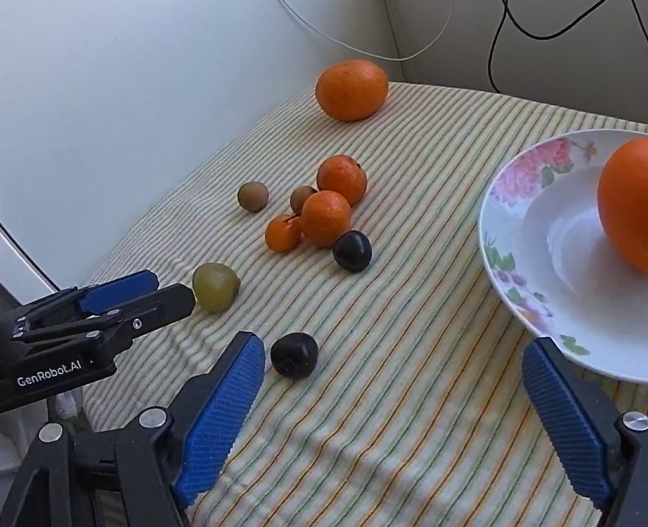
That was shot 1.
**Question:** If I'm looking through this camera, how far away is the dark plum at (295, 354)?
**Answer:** 19.1 centimetres

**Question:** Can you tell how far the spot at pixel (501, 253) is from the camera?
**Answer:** 17.4 centimetres

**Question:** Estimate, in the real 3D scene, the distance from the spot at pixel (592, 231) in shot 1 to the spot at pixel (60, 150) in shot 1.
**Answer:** 44.7 centimetres

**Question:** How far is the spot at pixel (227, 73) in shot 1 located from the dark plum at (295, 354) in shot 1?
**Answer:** 35.6 centimetres

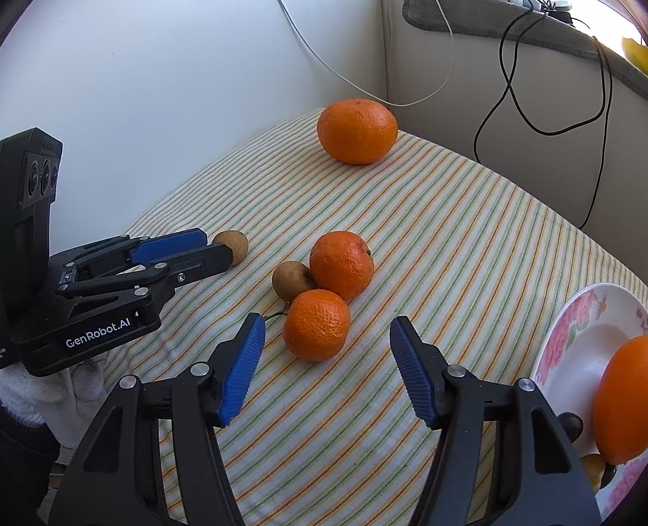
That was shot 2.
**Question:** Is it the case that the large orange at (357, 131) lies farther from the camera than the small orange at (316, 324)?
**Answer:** yep

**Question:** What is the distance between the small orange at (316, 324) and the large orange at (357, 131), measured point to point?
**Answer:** 15.6 centimetres

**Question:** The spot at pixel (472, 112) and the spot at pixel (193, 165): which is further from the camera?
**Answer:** the spot at pixel (472, 112)

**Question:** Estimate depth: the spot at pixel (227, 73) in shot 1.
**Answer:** 40.8 centimetres

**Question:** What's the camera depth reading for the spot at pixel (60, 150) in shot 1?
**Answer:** 31.2 centimetres

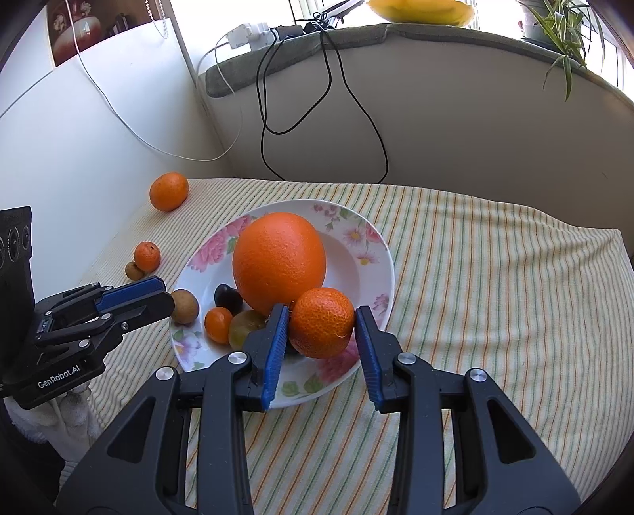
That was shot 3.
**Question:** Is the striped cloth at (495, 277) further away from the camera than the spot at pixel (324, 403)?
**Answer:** yep

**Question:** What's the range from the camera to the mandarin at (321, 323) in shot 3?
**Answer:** 10.7 centimetres

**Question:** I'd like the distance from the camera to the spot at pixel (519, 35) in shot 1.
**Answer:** 40.2 centimetres

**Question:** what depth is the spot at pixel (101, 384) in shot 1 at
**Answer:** 25.2 centimetres

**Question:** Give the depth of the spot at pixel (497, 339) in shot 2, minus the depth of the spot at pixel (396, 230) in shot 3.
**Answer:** -9.5 centimetres

